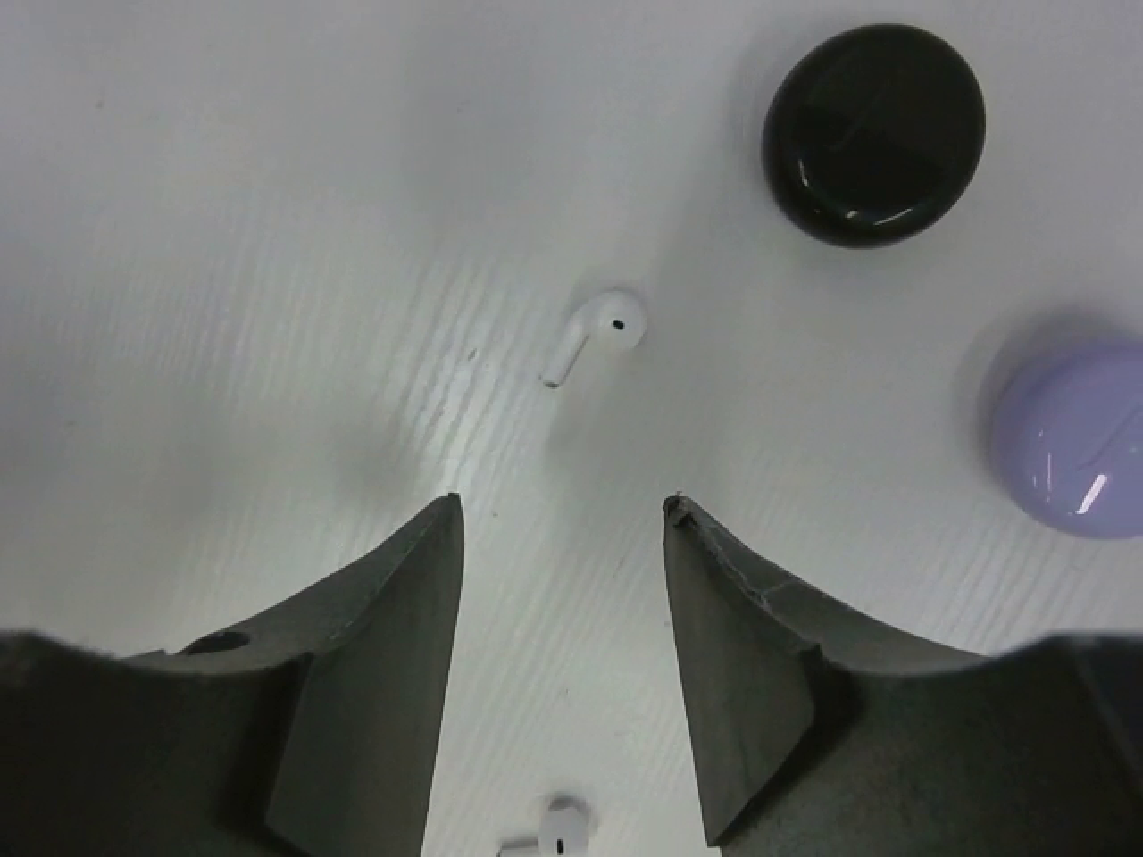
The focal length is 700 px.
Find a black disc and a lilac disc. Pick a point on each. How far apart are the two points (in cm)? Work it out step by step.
Black disc: at (876, 124), depth ≈ 15.7 cm
Lilac disc: at (1068, 415), depth ≈ 16.2 cm
Difference across the image ≈ 8.1 cm
Depth difference = 16.2 - 15.7 = 0.5 cm
Distance = √(difference across the image² + depth difference²) = √(8.1² + 0.5²) = 8.1 cm
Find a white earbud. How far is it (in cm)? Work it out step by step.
Pixel: (613, 316)
Edge pixels: (550, 354), (642, 306)
Size in pixels = √((642 - 550)² + (354 - 306)²) = 104 px
True size ≈ 2.8 cm
Depth = focal length · true size / size in pixels = 700 · 2.8 / 104 = 18.8 cm
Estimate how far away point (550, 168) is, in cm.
18.1
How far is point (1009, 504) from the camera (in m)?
0.184
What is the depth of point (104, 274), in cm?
19.9
